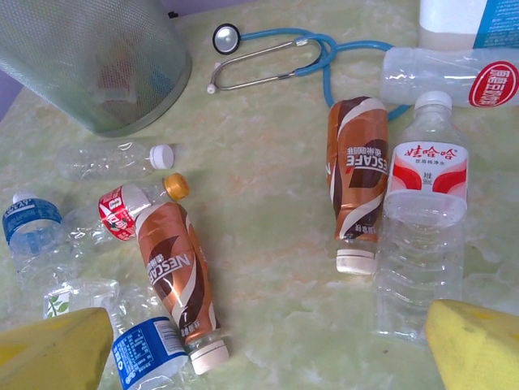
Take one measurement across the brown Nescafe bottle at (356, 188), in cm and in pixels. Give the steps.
Real size ≈ 16.3 cm
Endpoints: (356, 97), (356, 274)
Apparent size = 274 − 97 = 177 px
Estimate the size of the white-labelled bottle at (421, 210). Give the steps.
Real size ≈ 22.4 cm
Endpoints: (413, 339), (430, 92)
Apparent size = √((430 − 413)² + (339 − 92)²) = 248 px
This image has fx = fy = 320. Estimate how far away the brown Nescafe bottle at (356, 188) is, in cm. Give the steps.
Distance from the camera = focal length × real size / apparent size = 320 × 16.3 / 177 = 29.5 cm
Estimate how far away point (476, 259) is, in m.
0.266
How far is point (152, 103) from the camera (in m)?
0.466
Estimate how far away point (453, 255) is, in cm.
26.5
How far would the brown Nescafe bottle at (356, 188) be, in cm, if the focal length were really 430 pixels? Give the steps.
Distance from the camera = focal length × real size / apparent size = 430 × 16.3 / 177 = 39.6 cm
